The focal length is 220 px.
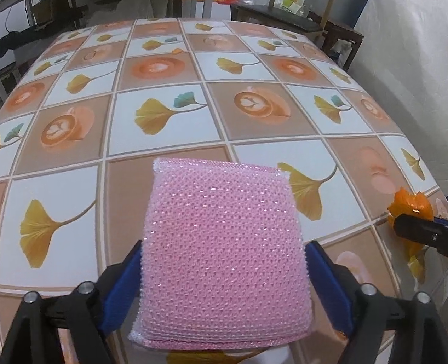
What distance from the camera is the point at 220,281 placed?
94 millimetres

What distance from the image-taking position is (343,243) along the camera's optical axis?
0.144 meters

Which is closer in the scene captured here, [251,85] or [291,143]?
[291,143]

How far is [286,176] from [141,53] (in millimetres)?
286

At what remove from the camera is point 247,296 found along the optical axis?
92 mm

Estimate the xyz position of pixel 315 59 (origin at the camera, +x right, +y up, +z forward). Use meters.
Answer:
(0.172, 0.235, 0.341)

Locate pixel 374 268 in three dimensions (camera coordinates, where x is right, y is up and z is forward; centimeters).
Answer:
(12.1, -6.8, 13.5)

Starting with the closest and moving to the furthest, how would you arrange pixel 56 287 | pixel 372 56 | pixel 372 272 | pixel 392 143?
1. pixel 56 287
2. pixel 372 272
3. pixel 392 143
4. pixel 372 56

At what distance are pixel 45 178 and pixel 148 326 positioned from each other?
150 mm

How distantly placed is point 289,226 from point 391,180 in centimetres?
17.4

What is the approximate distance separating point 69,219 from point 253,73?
0.850ft

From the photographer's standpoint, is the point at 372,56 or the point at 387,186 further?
the point at 372,56

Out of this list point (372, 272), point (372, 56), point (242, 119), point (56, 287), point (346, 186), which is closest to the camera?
point (56, 287)

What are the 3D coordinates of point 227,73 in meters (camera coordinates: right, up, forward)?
(0.004, 0.136, 0.249)

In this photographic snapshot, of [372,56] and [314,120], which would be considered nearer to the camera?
[314,120]

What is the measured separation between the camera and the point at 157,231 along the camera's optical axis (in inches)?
4.13

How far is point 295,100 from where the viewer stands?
0.237 meters

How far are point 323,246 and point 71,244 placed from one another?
17.6cm

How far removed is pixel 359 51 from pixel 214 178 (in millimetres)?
1904

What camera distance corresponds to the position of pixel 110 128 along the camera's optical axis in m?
0.175

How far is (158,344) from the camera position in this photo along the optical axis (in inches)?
3.19

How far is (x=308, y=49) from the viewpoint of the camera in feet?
1.218

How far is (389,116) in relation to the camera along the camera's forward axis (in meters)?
0.282
